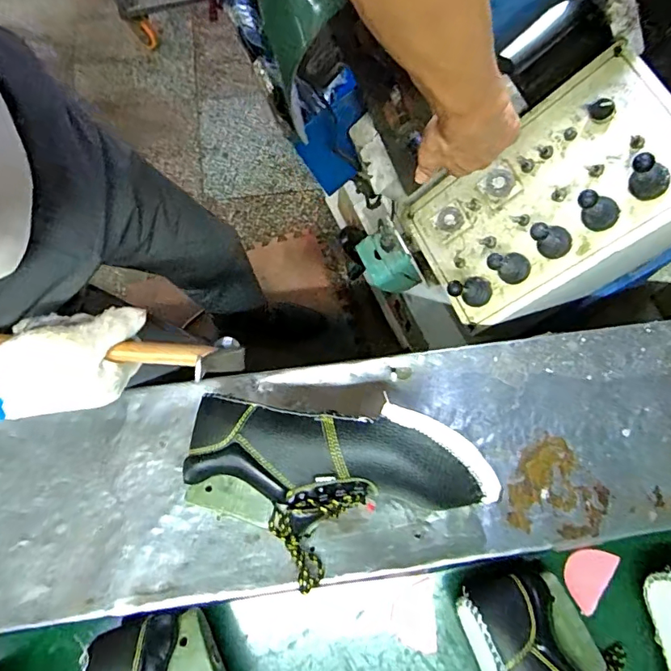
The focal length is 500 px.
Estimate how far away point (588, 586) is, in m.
0.541
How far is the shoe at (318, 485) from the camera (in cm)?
48.4
